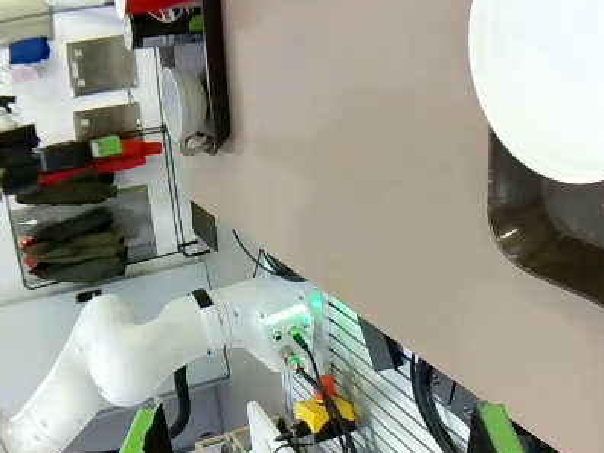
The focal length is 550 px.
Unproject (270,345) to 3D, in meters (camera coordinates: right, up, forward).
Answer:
(-0.056, -0.210, 0.961)

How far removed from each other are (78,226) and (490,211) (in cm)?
392.8

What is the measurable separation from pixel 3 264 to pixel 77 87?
1.376 metres

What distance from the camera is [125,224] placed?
157.51 inches

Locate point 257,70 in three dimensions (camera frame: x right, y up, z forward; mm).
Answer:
(-53, 184, 636)

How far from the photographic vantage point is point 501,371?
0.356 m

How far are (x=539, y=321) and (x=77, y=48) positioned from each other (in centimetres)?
364.6

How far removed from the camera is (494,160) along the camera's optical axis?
0.960 feet

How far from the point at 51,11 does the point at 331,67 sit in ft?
11.194

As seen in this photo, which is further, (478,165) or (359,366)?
(359,366)

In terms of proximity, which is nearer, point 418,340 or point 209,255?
point 418,340

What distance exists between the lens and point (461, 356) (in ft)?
1.294

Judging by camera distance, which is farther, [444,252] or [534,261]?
[444,252]

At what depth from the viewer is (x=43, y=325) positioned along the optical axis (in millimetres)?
3811

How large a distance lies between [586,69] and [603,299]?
0.375 feet

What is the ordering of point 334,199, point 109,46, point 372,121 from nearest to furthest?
point 372,121 → point 334,199 → point 109,46

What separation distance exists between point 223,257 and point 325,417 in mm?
3384

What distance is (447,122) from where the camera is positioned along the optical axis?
0.363 meters

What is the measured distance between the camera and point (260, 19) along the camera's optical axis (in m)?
0.604

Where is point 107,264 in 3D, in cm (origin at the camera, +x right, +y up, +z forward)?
(-143.5, -26.8, 390.7)

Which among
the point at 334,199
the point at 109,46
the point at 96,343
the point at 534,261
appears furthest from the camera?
the point at 109,46

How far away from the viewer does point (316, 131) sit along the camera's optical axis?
535 millimetres

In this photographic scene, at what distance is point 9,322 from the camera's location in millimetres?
3683
